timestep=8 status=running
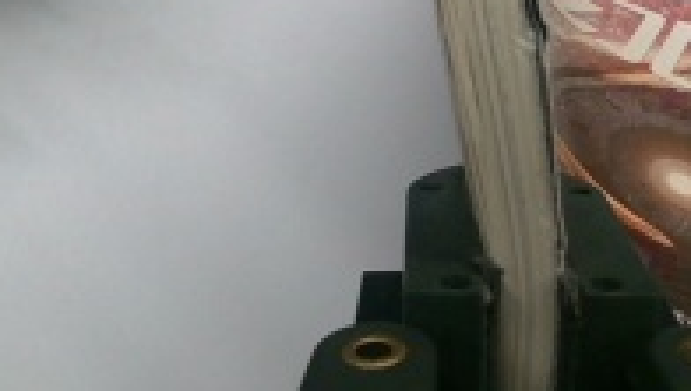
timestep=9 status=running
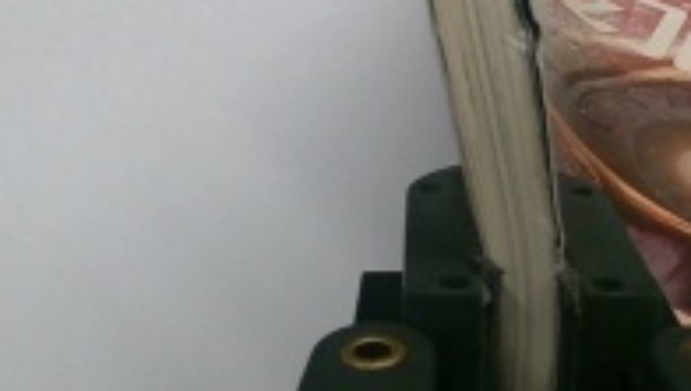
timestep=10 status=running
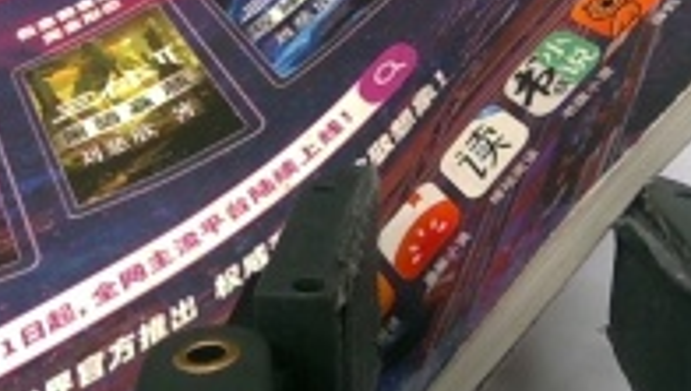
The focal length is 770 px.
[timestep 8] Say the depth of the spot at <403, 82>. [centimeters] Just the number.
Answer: 24.7
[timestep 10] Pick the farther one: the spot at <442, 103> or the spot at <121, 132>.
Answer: spot at <121, 132>
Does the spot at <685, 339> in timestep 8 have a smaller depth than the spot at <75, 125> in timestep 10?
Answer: Yes
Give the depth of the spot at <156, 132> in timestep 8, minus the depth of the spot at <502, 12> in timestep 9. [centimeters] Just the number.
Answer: 15.3
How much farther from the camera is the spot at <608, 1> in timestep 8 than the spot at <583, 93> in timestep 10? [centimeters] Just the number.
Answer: 17.1
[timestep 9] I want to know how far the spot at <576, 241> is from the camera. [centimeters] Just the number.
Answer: 8.7
